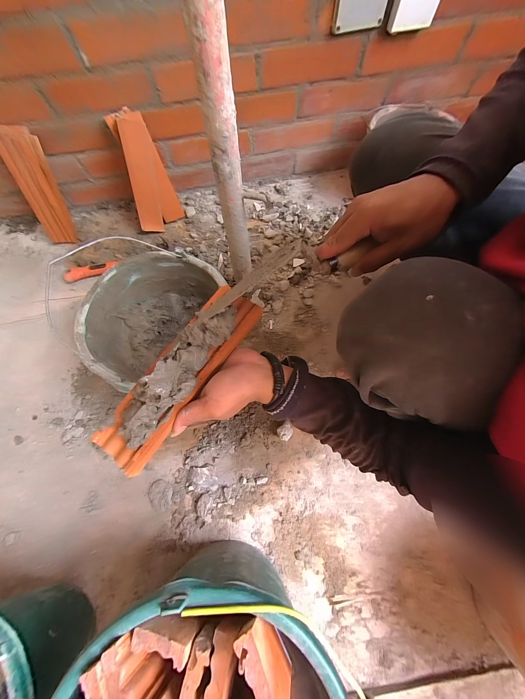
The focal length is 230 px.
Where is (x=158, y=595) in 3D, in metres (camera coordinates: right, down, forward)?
(-0.111, 0.261, 0.240)

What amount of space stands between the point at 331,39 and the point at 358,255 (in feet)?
2.00

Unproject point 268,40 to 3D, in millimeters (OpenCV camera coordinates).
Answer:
(13, -649, 475)

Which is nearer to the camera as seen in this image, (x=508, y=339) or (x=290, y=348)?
(x=508, y=339)

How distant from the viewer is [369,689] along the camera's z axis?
14.01 inches

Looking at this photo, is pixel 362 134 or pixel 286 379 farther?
pixel 362 134

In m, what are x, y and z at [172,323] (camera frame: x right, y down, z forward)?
(-0.204, -0.058, 0.514)

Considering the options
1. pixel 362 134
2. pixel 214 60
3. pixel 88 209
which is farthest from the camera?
pixel 88 209

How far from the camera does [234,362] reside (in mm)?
260

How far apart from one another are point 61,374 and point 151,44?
73.0 centimetres

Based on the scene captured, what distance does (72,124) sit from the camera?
55.3cm

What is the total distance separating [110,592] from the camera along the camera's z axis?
412mm

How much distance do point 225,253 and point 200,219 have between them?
0.513 feet

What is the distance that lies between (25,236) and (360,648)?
127.1 centimetres

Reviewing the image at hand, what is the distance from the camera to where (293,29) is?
467 mm

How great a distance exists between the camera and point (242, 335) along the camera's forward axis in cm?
27.5

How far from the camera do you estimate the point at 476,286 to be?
156 mm

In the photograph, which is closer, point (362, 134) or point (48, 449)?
point (48, 449)

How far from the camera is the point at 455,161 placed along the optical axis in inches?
7.87

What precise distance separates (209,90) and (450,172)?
27.4cm

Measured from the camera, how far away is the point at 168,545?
43.3 centimetres

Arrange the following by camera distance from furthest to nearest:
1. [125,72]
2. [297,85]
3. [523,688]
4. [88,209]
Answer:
[88,209]
[297,85]
[125,72]
[523,688]

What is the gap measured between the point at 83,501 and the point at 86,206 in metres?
0.85
